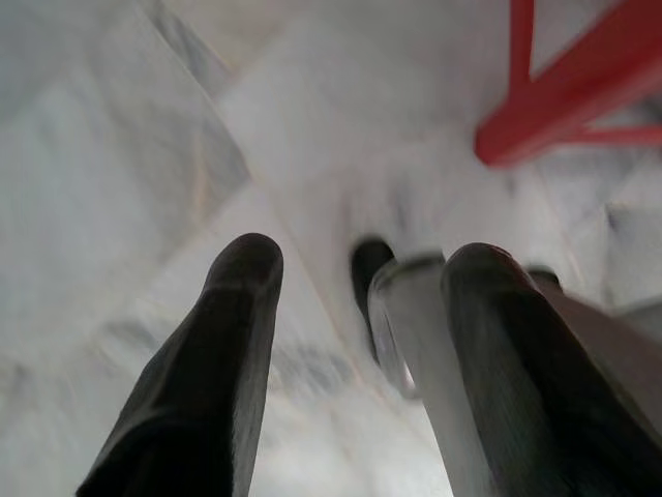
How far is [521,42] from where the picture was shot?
1.642 ft

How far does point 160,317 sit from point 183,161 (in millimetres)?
242

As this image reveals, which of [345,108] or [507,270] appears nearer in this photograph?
[507,270]

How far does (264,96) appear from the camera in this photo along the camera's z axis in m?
0.634

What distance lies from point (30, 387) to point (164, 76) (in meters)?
0.526

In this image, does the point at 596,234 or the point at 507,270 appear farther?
the point at 596,234

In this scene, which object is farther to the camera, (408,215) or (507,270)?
(408,215)

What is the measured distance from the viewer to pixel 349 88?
2.066ft

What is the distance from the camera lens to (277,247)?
0.106 m

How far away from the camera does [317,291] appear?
637mm

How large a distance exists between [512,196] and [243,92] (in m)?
0.433

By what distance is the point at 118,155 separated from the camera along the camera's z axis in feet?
2.120

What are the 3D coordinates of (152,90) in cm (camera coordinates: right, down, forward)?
(-27.7, -24.2, 64.0)

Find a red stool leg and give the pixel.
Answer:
(559, 92)

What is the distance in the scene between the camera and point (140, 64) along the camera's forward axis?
641mm

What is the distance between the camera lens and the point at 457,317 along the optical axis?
0.095m

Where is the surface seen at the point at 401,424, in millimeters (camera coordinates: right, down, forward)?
(102, 264, 635)

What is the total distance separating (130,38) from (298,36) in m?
0.258
